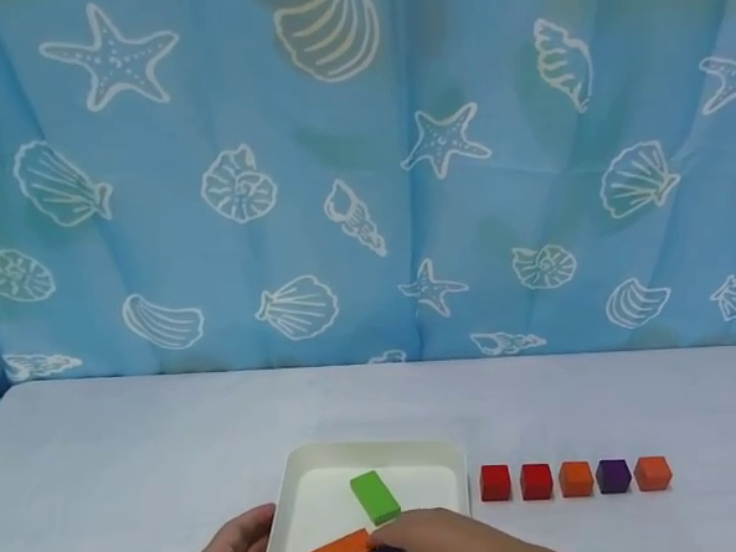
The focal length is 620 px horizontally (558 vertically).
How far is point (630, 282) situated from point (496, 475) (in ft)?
1.094

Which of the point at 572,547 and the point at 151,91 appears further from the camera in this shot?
the point at 151,91

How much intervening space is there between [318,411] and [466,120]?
0.403m

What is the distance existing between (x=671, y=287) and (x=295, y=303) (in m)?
0.487

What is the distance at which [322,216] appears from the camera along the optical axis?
712 mm

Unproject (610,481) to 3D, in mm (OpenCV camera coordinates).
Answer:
(258, 245, 611)

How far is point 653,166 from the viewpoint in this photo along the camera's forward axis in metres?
0.671

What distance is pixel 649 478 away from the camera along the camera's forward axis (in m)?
0.604

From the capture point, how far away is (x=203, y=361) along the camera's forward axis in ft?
2.703

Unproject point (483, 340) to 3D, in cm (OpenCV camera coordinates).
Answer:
(15.5, 9.5, 81.7)

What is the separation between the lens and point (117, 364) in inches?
32.66

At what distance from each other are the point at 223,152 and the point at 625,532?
23.13 inches

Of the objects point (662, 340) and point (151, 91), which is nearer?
point (151, 91)

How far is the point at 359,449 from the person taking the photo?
674 mm

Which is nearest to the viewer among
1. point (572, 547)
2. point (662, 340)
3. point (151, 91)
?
point (572, 547)

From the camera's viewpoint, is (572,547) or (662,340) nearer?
(572,547)

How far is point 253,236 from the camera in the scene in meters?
0.725

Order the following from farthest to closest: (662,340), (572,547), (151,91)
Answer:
(662,340) > (151,91) > (572,547)

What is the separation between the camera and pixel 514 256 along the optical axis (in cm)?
72.7

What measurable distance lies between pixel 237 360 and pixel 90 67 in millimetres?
389

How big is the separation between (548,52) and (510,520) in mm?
517

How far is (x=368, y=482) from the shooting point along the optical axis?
639mm

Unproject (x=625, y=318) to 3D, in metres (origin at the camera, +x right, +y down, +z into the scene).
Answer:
(0.345, 0.060, 0.786)
